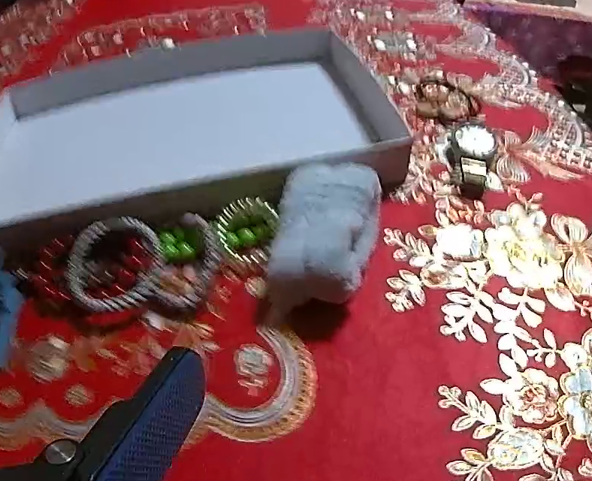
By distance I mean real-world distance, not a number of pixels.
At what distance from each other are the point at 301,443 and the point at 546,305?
149 millimetres

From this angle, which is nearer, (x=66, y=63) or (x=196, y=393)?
(x=196, y=393)

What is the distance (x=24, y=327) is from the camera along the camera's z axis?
0.237 metres

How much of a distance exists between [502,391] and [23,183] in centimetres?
36.4

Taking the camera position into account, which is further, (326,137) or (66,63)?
(66,63)

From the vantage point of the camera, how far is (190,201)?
0.268 metres

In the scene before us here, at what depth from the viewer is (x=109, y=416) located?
0.290 feet

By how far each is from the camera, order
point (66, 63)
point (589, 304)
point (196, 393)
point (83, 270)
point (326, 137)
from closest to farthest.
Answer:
1. point (196, 393)
2. point (589, 304)
3. point (83, 270)
4. point (326, 137)
5. point (66, 63)

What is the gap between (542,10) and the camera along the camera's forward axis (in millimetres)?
1537

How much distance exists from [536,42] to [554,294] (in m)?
1.816

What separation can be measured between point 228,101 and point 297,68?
83 millimetres

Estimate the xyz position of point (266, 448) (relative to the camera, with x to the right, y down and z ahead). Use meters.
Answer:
(-0.016, 0.089, 0.188)

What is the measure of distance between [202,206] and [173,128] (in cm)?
12.3

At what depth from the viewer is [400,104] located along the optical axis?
0.379 m

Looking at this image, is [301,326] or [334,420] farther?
[301,326]

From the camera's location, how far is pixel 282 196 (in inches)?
10.99

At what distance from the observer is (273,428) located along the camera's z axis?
0.638 ft

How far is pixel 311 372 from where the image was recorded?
21.3cm

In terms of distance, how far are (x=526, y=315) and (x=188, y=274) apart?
0.187m

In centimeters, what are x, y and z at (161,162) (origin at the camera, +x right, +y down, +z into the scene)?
(-10.1, -5.6, 33.1)

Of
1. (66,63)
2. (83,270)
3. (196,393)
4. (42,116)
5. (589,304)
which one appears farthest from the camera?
(66,63)

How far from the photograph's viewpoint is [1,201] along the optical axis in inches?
12.45

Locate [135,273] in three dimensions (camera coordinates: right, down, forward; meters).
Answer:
(-0.090, 0.018, 0.249)
